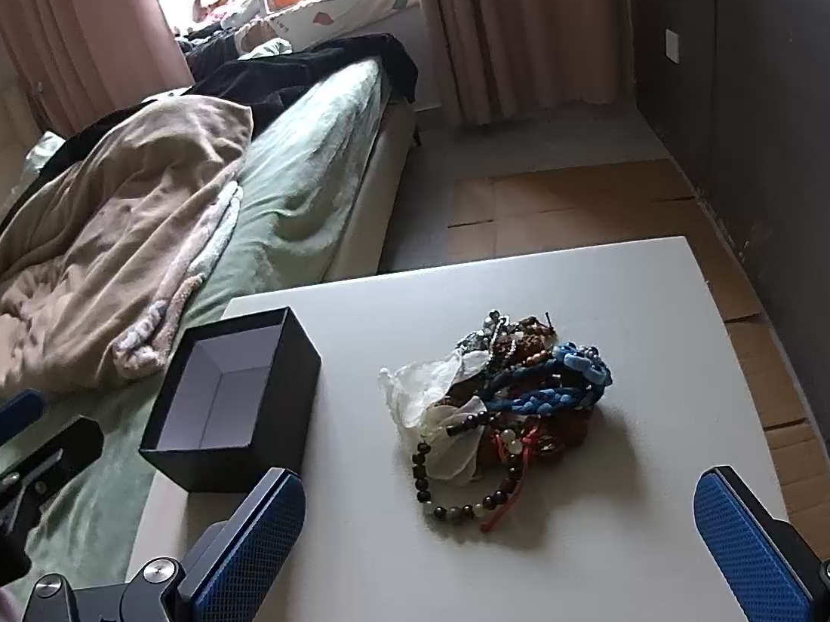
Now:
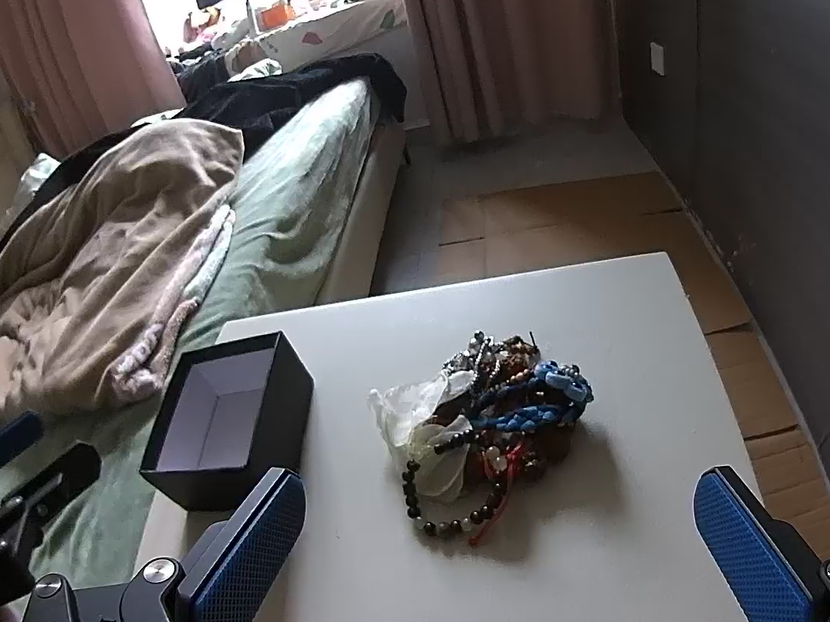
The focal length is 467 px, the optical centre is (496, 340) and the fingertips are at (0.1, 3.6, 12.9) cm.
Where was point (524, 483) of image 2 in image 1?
[539, 468]
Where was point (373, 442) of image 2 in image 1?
[383, 423]
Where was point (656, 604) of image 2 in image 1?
[673, 597]
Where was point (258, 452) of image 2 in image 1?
[262, 433]
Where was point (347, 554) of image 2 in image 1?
[354, 539]
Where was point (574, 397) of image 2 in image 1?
[593, 380]
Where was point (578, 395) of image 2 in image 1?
[597, 378]
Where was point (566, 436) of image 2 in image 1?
[583, 421]
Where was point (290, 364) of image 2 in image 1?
[297, 341]
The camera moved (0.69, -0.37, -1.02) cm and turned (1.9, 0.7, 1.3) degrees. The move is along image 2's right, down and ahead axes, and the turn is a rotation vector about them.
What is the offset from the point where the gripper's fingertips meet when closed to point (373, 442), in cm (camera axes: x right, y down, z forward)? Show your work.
In image 1: (383, 423)
Lens distortion: small
With the camera's turn undone = (383, 423) rotated by (-1.9, -0.7, -1.3) degrees = (378, 442)
Disparity in x = 378 - 373 = 5 px, too small to triangulate
Depth ≈ 30.4 cm
Right of the camera ≈ -8.4 cm
Down from the camera ≈ 7.0 cm
From the fingertips = (right, down, depth) - fingertips = (-8.4, 7.0, 30.4) - (0.1, 3.6, 12.9) = (-8.5, 3.4, 17.5) cm
Between the fingers? no
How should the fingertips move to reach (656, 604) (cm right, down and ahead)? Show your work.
In image 1: (673, 597)
Lens distortion: too large to triangulate
Depth ≈ 20.2 cm
Right of the camera ≈ 8.2 cm
Down from the camera ≈ 13.6 cm
From the fingertips = (right, down, depth) - fingertips = (8.2, 13.6, 20.2) - (0.1, 3.6, 12.9) = (8.1, 10.0, 7.3) cm
Between the fingers? no
